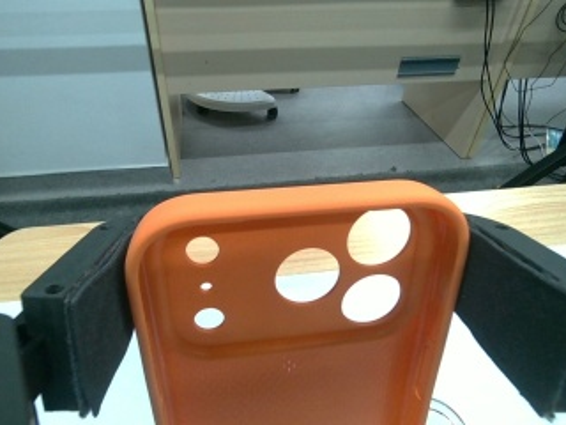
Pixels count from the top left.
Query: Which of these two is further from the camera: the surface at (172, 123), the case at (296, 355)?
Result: The surface at (172, 123).
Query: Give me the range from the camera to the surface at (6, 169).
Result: Around 126.0 centimetres.
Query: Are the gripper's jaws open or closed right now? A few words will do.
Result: Open, around the orange case
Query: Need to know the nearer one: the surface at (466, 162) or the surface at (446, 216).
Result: The surface at (446, 216).
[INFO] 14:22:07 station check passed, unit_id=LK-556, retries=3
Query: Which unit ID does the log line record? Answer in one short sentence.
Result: The log line records the unit ID LK-556.
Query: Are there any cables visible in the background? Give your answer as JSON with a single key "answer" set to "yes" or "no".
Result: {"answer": "yes"}
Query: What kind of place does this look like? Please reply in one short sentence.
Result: It looks like an office or lab with desks and a grey floor.
